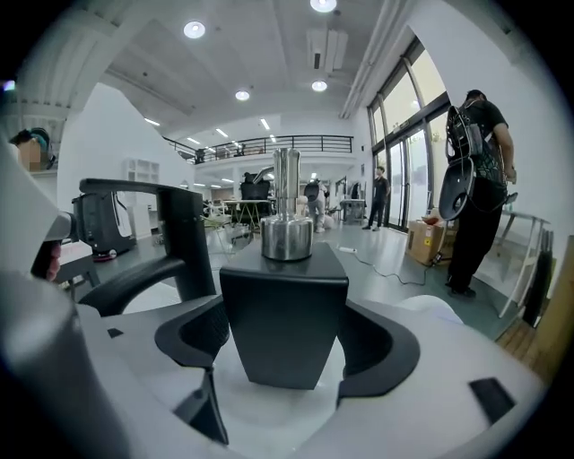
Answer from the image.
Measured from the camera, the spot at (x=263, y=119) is 5.0 m away.
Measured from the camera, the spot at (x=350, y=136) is 4.6 m away.
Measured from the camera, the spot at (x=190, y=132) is 5.0 m away.
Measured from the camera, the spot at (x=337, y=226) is 3.6 m away.
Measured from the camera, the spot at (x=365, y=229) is 3.2 m away.
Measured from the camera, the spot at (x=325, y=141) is 4.9 m away.
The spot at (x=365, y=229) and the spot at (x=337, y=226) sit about 0.7 m from each other.
